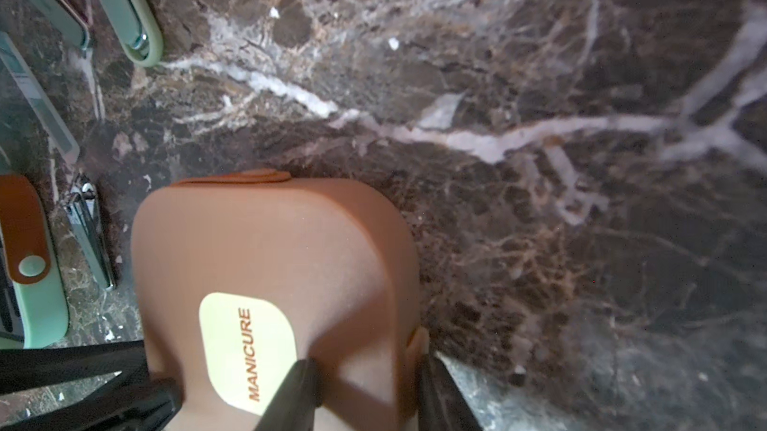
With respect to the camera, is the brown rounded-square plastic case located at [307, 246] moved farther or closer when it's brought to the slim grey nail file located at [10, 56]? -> farther
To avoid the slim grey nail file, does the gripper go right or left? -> right
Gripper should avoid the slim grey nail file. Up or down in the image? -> down
